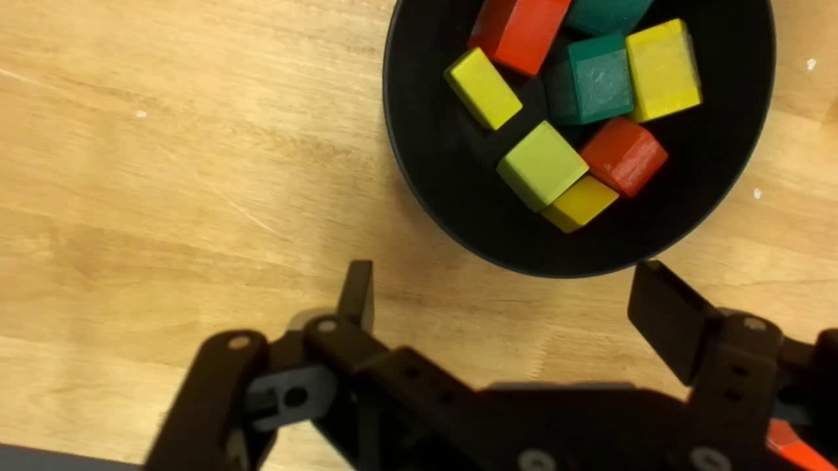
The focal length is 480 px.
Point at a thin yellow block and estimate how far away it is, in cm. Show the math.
Location: (484, 88)
Opposite edges: (459, 59), (507, 122)
Size in pixels = sqrt((507 - 459)^2 + (122 - 59)^2) = 79 px
True size ≈ 3.8 cm
Distance = focal length * true size / size in pixels = 480 * 3.8 / 79 = 23.1 cm
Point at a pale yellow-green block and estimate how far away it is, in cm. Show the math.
Location: (543, 166)
Opposite edges: (514, 192), (568, 143)
Size in pixels = sqrt((568 - 514)^2 + (192 - 143)^2) = 73 px
True size ≈ 3.8 cm
Distance = focal length * true size / size in pixels = 480 * 3.8 / 73 = 25.0 cm
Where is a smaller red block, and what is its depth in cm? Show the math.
Location: (623, 156)
Opposite edges: (597, 133), (649, 179)
Size in pixels = sqrt((649 - 597)^2 + (179 - 133)^2) = 69 px
True size ≈ 3.5 cm
Distance = focal length * true size / size in pixels = 480 * 3.5 / 69 = 24.3 cm
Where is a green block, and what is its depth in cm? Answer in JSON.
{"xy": [599, 78], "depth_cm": 22.7}
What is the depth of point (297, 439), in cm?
30.5
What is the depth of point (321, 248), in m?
0.28
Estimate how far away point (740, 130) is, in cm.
22.0
